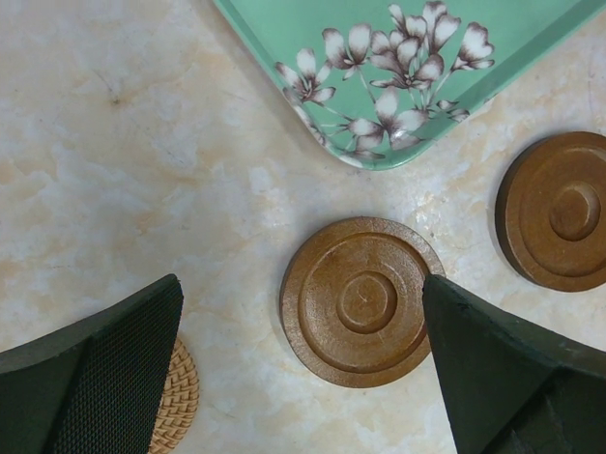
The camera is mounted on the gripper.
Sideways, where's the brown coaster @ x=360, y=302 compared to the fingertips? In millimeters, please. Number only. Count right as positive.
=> 38
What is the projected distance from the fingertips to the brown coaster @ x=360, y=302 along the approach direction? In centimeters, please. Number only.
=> 5.7
